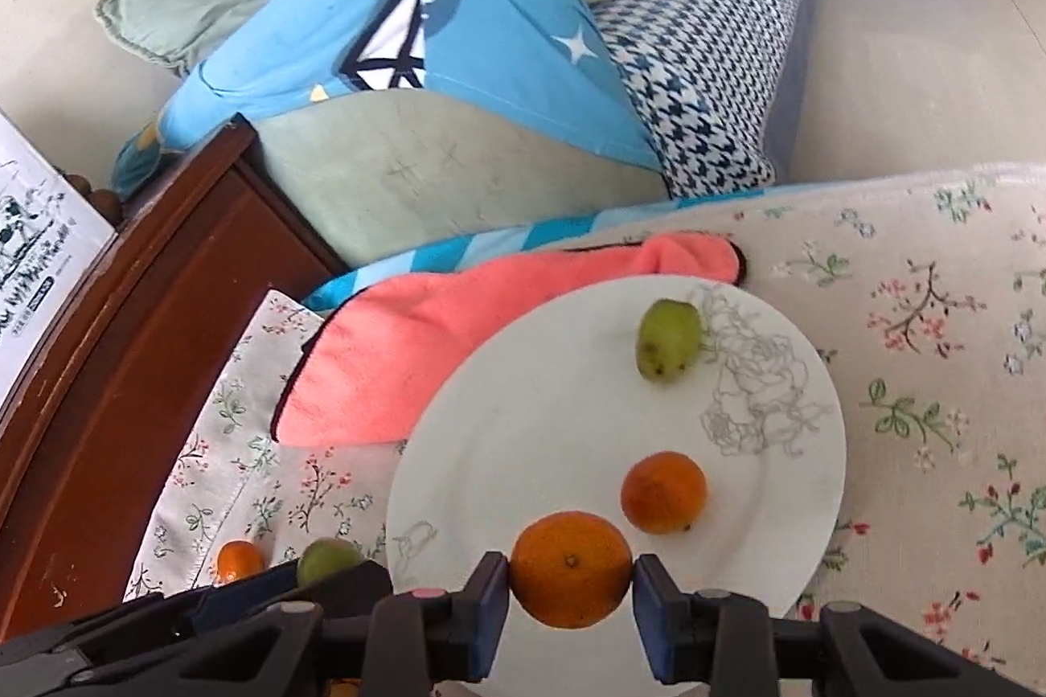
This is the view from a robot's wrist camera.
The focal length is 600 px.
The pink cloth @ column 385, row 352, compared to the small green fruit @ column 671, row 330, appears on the left side in the image.
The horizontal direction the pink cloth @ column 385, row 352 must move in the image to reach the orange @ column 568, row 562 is right.
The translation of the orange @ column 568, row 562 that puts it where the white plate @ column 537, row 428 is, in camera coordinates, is 1.5 cm left, 3.0 cm up and 15.2 cm forward.
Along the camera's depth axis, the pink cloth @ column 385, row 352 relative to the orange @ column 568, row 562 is farther.
